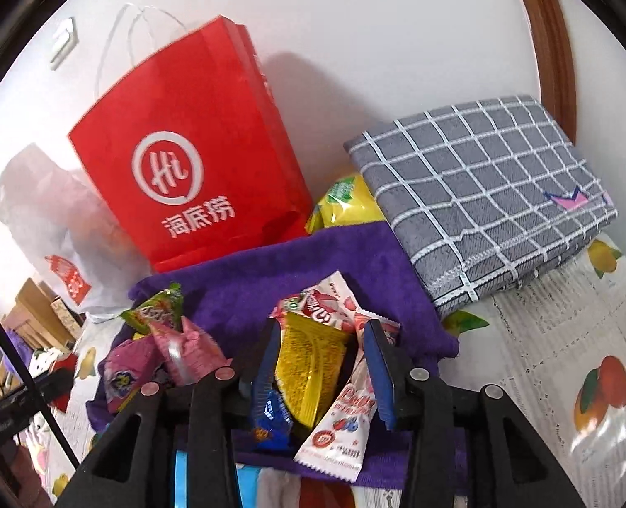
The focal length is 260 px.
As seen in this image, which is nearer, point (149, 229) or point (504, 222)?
point (504, 222)

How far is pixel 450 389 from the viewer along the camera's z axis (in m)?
0.06

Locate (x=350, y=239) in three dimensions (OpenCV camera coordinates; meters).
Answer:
(0.036, -0.014, 0.245)

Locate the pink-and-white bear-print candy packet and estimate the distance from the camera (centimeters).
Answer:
[344, 418], 12.3 centimeters

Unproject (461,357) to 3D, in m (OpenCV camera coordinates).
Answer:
(0.109, 0.076, 0.154)

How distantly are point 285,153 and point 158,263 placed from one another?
0.22 m

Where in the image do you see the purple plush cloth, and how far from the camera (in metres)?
[275,277], 0.274 metres

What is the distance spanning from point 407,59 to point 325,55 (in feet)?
0.37

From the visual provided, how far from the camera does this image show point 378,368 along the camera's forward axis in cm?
8.5

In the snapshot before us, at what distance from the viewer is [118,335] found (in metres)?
0.24

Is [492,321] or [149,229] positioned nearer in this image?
[492,321]

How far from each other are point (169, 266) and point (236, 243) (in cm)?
11.1

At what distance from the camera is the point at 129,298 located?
29.8 cm

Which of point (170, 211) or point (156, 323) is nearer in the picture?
point (156, 323)

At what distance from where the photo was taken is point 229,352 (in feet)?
0.72

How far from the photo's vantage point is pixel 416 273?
0.634ft

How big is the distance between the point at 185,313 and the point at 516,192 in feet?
1.34

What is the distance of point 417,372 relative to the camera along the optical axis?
74 mm

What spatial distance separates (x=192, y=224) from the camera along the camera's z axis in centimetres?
26.6
